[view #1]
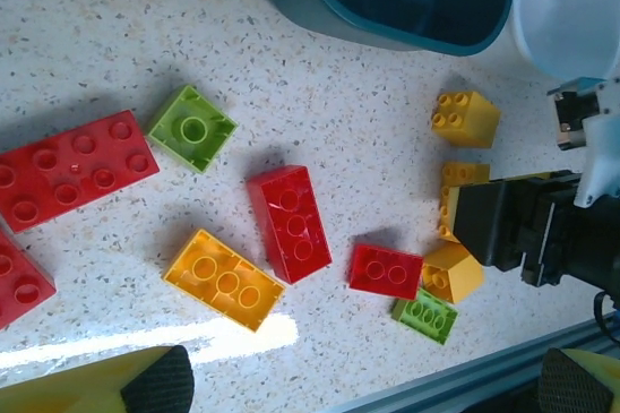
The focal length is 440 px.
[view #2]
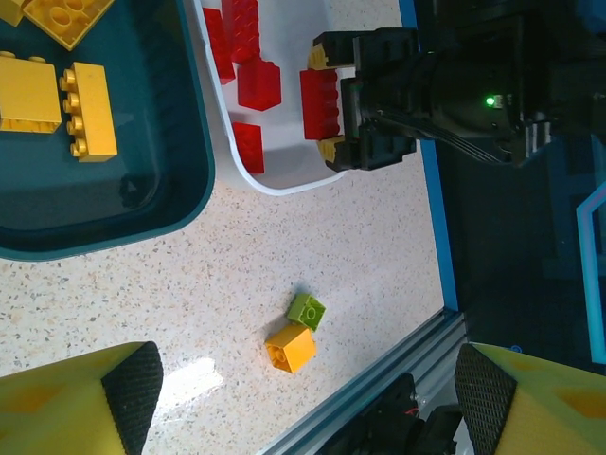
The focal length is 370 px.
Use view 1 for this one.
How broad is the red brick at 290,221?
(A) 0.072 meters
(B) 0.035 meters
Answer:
(B) 0.035 meters
